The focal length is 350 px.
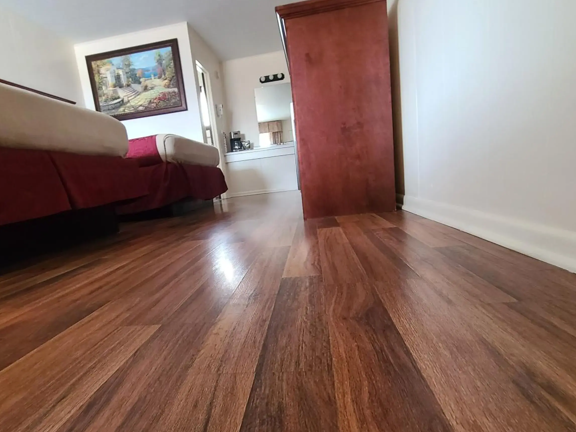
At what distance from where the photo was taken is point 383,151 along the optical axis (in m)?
1.87

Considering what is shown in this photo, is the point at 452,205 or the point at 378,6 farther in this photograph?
the point at 378,6

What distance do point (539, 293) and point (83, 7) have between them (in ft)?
15.5

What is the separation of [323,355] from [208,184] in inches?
125

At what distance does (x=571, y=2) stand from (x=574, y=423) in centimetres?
72

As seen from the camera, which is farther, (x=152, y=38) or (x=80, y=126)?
(x=152, y=38)

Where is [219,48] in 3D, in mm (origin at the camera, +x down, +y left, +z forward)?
(-2471, 1042, 5342)

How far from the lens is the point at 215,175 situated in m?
3.77

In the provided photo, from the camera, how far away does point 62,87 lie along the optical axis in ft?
14.0

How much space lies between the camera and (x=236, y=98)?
19.1 feet

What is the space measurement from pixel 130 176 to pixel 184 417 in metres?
1.82

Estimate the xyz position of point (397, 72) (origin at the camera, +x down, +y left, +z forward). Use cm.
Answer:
(-76, -57, 197)

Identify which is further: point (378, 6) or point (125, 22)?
point (125, 22)

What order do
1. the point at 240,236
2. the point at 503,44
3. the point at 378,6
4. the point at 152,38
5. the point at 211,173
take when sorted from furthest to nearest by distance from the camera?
1. the point at 152,38
2. the point at 211,173
3. the point at 378,6
4. the point at 240,236
5. the point at 503,44

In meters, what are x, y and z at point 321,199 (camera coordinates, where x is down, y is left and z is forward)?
(-0.08, -0.17, 1.90)

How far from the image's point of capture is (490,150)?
3.23 ft

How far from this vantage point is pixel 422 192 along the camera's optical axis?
1.62 meters

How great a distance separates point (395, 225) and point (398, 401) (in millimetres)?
1152

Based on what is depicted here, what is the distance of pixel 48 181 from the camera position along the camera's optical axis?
134 centimetres

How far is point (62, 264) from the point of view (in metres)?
1.26

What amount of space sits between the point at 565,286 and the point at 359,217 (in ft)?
3.75

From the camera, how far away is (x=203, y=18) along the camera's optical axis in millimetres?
4381

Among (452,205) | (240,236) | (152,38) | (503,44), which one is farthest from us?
(152,38)
